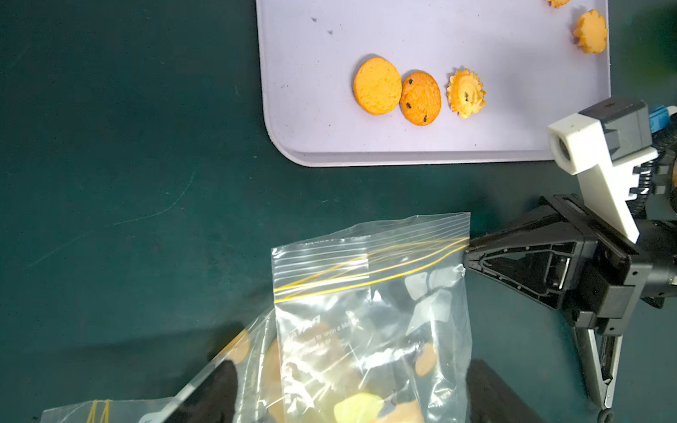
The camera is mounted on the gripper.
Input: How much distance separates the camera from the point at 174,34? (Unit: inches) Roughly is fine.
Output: Maybe 8 in.
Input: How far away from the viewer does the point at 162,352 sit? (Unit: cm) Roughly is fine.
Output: It's about 20 cm away.
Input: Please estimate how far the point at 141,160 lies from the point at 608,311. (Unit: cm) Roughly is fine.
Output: Around 34 cm.
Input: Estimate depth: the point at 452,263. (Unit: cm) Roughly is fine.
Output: Around 25 cm.
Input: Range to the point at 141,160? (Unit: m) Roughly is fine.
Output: The depth is 0.20 m.
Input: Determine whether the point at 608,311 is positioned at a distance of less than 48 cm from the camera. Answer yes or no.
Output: yes
